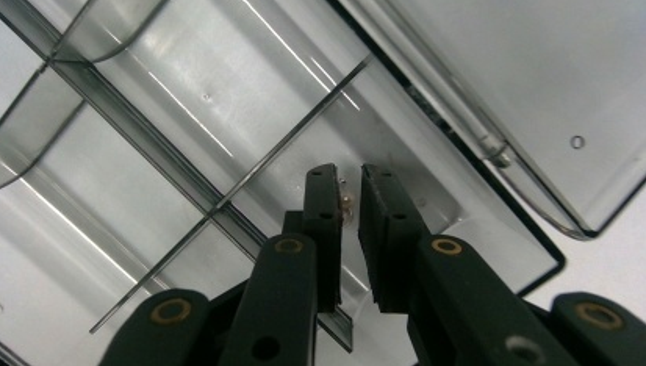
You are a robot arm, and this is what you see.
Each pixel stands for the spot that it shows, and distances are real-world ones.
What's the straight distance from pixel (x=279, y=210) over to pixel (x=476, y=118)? About 0.073 m
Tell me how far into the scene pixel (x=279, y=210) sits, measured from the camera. About 0.119 m
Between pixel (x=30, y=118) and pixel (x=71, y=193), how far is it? About 0.028 m
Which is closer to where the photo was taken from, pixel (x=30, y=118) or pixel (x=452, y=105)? Pixel (x=452, y=105)
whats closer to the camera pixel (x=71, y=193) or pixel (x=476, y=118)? Pixel (x=476, y=118)
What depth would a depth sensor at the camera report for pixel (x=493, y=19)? About 0.101 m
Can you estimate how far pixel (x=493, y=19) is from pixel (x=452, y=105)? About 0.054 m
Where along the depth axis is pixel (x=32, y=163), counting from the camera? About 0.120 m
